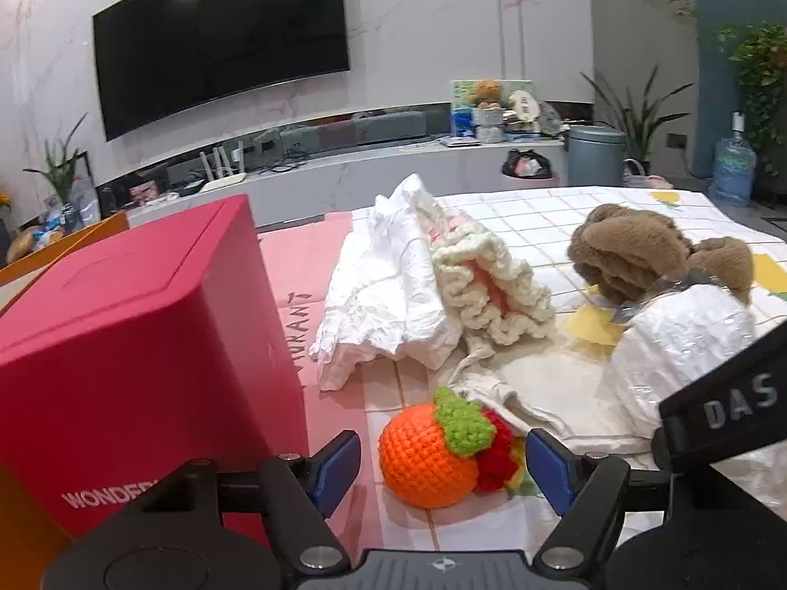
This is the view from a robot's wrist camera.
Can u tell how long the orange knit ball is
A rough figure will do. 4 centimetres
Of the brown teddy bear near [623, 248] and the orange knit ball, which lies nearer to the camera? the orange knit ball
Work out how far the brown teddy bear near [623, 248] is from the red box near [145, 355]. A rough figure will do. 24 centimetres
